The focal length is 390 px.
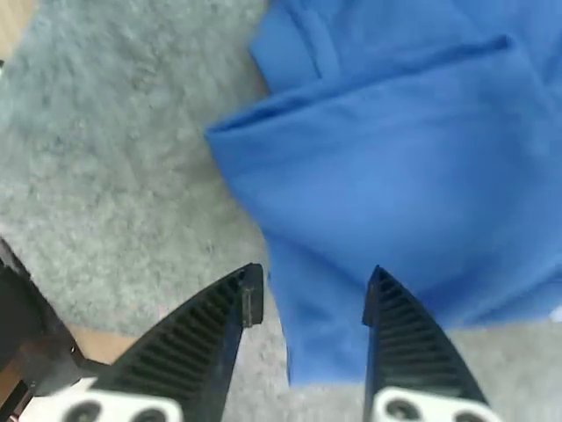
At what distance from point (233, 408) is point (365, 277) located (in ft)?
0.380

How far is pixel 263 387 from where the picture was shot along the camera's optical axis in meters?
0.218

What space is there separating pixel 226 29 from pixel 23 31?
2.58 inches

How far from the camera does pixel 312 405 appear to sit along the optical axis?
224 millimetres

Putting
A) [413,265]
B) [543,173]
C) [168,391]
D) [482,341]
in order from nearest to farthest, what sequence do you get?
[168,391]
[543,173]
[413,265]
[482,341]

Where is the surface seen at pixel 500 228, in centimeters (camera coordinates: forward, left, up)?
(16.7, -8.9, -0.7)

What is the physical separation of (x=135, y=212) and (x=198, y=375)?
10.2cm

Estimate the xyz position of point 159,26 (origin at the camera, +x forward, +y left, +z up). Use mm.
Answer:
(134, 44, 62)

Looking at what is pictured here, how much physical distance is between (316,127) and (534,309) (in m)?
0.133

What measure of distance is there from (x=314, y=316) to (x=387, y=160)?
75 mm

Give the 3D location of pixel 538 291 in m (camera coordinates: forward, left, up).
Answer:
(0.179, -0.113, -0.036)

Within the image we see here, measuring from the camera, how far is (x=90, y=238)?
0.172 meters

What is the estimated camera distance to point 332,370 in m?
0.185

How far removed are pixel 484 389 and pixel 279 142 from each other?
176 millimetres

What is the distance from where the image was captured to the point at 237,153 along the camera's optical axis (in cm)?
15.4

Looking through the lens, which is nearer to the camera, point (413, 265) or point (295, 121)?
point (295, 121)

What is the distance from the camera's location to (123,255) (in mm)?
179

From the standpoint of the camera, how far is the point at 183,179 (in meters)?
0.162

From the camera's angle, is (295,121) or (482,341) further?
(482,341)

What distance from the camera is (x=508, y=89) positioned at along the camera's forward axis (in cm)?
14.1

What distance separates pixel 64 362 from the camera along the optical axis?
0.217 meters

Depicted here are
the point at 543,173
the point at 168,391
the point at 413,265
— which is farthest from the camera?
the point at 413,265
